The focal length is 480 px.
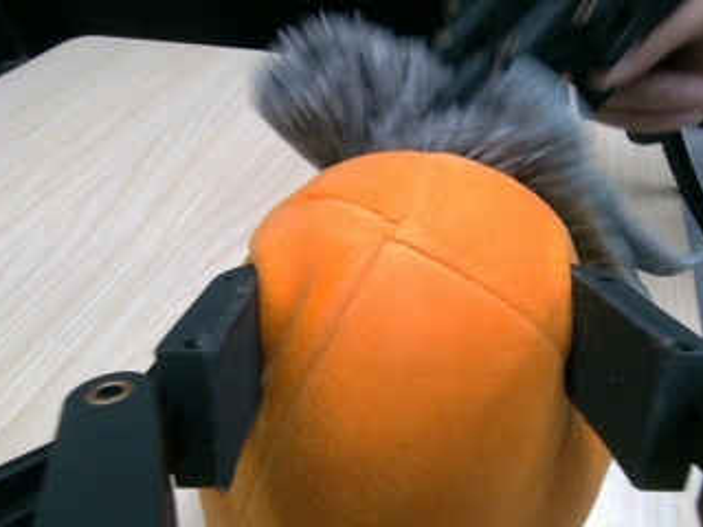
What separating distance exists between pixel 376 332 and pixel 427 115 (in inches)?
3.26

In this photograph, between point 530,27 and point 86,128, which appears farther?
point 86,128

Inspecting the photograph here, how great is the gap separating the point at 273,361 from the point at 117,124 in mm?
375

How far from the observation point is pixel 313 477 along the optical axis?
86mm

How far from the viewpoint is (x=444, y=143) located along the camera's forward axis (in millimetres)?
139

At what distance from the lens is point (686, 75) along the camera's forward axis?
7.06 inches

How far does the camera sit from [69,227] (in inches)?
12.13

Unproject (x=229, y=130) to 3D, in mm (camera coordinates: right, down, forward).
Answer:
(-94, -103, 373)

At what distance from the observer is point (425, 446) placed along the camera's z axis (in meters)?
0.084

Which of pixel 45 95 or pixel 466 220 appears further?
pixel 45 95

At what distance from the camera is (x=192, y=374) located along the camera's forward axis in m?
0.068

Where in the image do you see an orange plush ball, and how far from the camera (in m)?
(414,330), 0.085 m

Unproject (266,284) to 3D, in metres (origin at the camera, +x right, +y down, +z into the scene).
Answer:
(-0.017, 0.004, 0.095)

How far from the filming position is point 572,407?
94mm

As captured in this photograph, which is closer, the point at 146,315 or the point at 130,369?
the point at 130,369

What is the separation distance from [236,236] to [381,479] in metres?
0.225

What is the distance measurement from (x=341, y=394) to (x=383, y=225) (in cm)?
3.2

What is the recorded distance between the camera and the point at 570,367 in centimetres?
9.1
